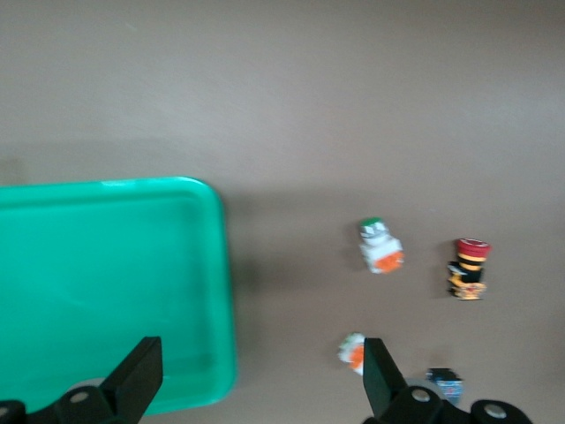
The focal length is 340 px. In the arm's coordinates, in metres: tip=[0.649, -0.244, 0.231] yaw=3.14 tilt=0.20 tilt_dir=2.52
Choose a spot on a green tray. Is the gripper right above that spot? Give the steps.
Green tray: pixel (110, 264)
Spot straight below the gripper: (241, 229)
Gap right in the picture: about -0.145 m
Gap up in the picture: about -0.030 m
Picture right, in the arm's axes = (cos(yaw), sin(yaw)) = (cos(3.14), sin(3.14)) = (-1.000, 0.002)
Picture up, in the arm's axes = (-sin(yaw), cos(yaw)) = (-0.002, -1.000)
Move = gap right * picture right + gap up * picture up = -0.145 * (-1.000, 0.002) + (-0.030) * (-0.002, -1.000) = (0.145, 0.030) m
Goal = tip + move = (0.649, -0.244) + (0.145, 0.030) = (0.794, -0.214) m
Length of the move = sqrt(0.145^2 + 0.030^2) = 0.148 m
Lined up (within 0.02 m)? 0.148 >= 0.02, so no
